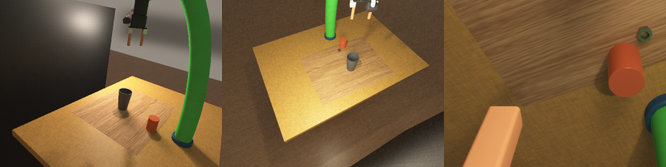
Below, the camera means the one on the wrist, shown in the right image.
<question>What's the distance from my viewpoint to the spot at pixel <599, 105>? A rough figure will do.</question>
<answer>0.58m</answer>
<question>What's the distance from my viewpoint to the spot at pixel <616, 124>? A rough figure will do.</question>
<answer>0.60m</answer>
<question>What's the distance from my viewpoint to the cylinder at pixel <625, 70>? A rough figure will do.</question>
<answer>0.46m</answer>
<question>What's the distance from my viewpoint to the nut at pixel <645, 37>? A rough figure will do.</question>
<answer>0.49m</answer>
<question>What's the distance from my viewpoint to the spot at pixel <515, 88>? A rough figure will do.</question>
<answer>0.58m</answer>
